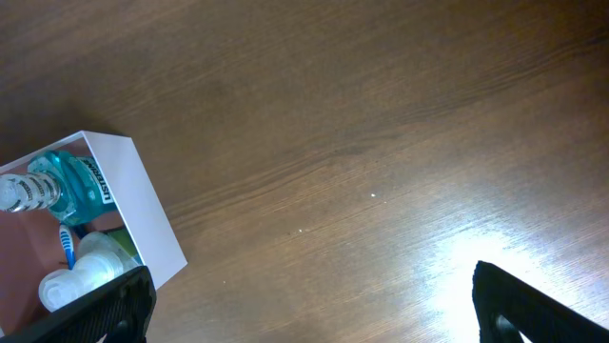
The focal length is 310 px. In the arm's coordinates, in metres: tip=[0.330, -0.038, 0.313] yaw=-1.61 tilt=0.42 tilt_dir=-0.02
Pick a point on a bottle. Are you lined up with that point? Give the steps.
Bottle: pixel (62, 186)
Where the gripper would land: (305, 194)
Error right in the picture ≈ -0.226 m
Error up in the picture ≈ 0.018 m
Picture right, in the arm's axes = (cos(yaw), sin(yaw)) = (cos(-1.61), sin(-1.61)) = (-0.039, -0.999)
Picture up, in the arm's axes = (-sin(yaw), cos(yaw)) = (0.999, -0.039)
Move = error right × picture right + error up × picture up = -0.226 × (-0.039, -0.999) + 0.018 × (0.999, -0.039) = (0.027, 0.225) m
Goal = tip + move = (0.330, -0.038) + (0.027, 0.225) = (0.357, 0.187) m
Length of the move = √(0.027² + 0.225²) = 0.227 m
Lined up (within 0.02 m)? 0.227 ≥ 0.02, so no
